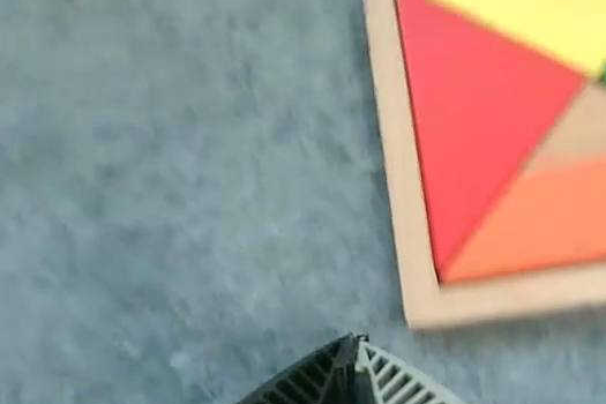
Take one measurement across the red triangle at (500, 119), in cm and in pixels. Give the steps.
True span ≈ 4.0 cm
Endpoints: (416, 132), (561, 111)
Apparent span = sqrt((561 - 416)^2 + (132 - 111)^2) = 147 px
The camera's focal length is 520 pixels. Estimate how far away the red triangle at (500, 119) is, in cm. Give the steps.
Depth = focal length * true span / apparent span = 520 * 4.0 / 147 = 14.1 cm
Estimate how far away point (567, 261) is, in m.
0.13
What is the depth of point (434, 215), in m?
0.14
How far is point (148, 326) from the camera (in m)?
0.17
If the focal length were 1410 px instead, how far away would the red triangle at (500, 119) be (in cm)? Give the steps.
Depth = focal length * true span / apparent span = 1410 * 4.0 / 147 = 38.4 cm
